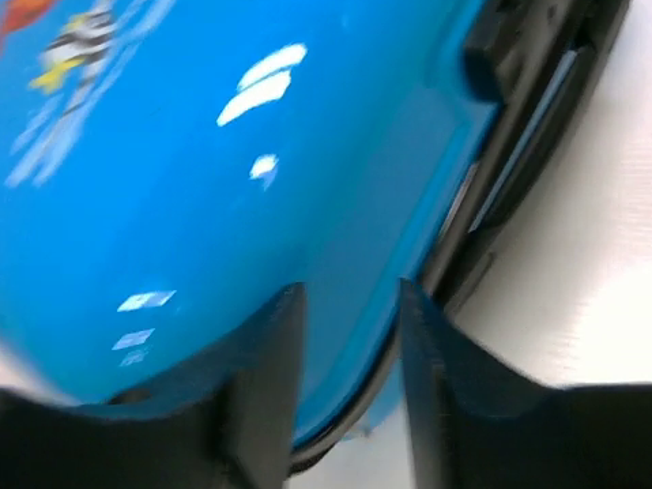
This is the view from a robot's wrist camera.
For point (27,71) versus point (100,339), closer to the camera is point (100,339).
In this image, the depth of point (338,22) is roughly 15 cm.
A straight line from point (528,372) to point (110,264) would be 24 cm long.
